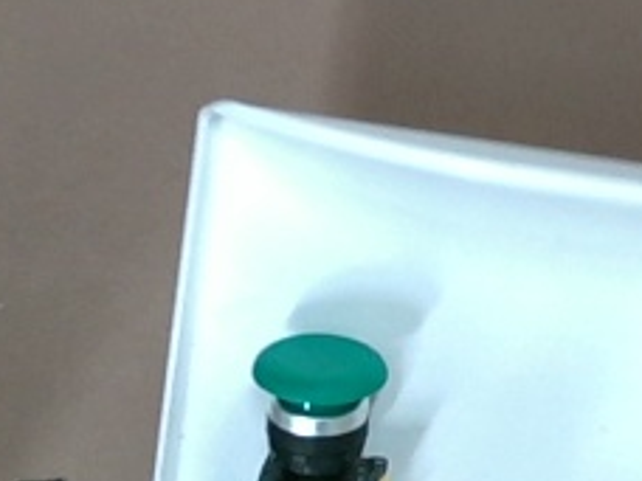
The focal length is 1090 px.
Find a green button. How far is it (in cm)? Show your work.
Position in the image: (319, 375)
Opposite edges: (254, 375), (387, 375)
Size in the image = 387 - 254 = 133 px
Real size ≈ 3.6 cm
Distance = focal length · real size / size in the image = 1090 · 3.6 / 133 = 29.5 cm
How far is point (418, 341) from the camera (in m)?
0.32
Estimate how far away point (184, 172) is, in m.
0.40
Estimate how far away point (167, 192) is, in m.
0.40
